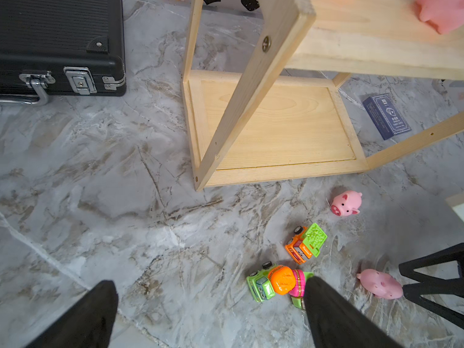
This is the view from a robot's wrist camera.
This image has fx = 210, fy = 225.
**From the camera's view, to reach the black hard case near column 0, row 30, which way must the pig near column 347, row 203 travel horizontally?**
left

**Ignoring left and right, is the pig up or down from the black hard case near column 0, row 30 in the picture?**
down

